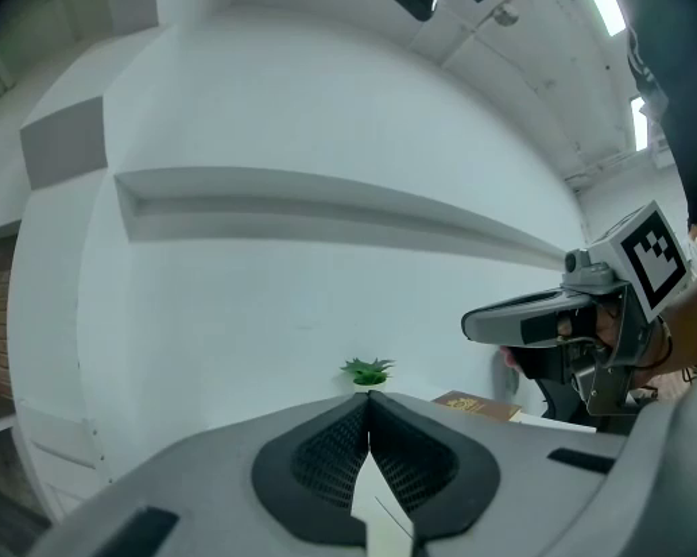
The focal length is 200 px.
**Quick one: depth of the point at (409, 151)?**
715 mm

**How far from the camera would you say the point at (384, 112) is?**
726 mm

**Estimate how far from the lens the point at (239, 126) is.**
499 mm

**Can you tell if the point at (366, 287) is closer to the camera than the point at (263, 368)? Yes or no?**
no

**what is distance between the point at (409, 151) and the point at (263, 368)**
922 mm

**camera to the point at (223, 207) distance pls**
591 mm

